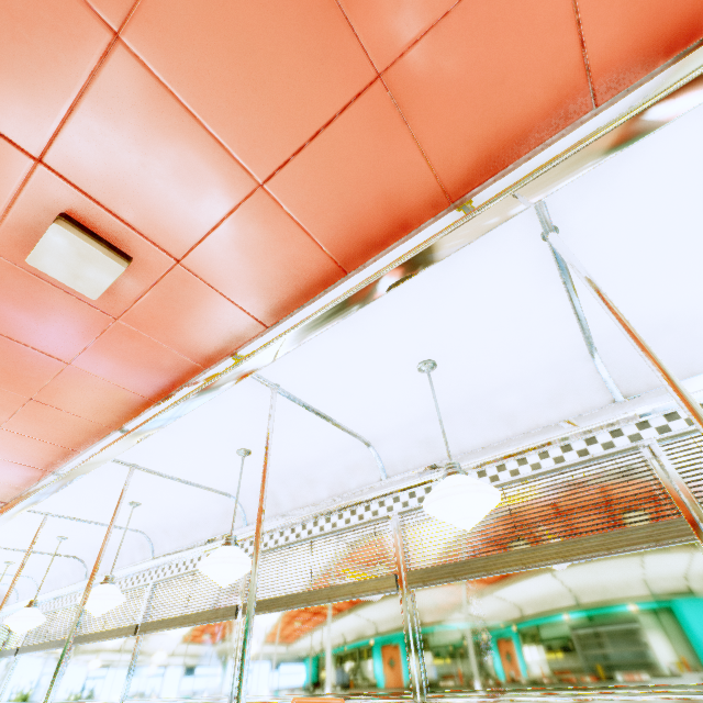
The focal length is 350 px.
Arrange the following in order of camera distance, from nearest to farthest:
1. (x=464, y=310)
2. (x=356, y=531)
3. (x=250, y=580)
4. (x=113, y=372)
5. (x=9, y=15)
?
1. (x=9, y=15)
2. (x=250, y=580)
3. (x=464, y=310)
4. (x=113, y=372)
5. (x=356, y=531)

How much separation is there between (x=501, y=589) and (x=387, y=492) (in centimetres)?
112

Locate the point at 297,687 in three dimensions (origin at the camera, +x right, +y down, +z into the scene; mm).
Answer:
(-464, 2864, 3000)

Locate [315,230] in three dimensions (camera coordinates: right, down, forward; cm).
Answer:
(-19, -63, 184)

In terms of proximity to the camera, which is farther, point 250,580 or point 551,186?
point 250,580

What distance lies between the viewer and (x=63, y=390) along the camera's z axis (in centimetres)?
273

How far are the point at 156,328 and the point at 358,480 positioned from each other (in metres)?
2.31

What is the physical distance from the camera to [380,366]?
8.33ft

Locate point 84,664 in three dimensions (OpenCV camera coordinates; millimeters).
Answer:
(-3796, 4435, 4988)

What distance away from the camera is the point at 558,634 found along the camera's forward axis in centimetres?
218

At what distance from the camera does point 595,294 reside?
4.81ft

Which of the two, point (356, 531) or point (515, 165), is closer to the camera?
point (515, 165)

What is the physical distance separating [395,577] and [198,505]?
277cm

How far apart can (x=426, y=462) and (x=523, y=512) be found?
0.84 m

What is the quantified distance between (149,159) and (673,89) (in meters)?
2.08

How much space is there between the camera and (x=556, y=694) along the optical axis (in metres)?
2.04

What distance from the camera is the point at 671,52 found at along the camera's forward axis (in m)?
1.36

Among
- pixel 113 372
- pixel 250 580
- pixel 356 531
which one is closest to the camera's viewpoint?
pixel 250 580

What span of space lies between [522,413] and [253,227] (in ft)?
7.93

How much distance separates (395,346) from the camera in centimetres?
239

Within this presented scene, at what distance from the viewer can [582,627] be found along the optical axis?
7.00 feet

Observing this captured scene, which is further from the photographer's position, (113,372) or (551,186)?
(113,372)

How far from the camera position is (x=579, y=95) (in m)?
1.46
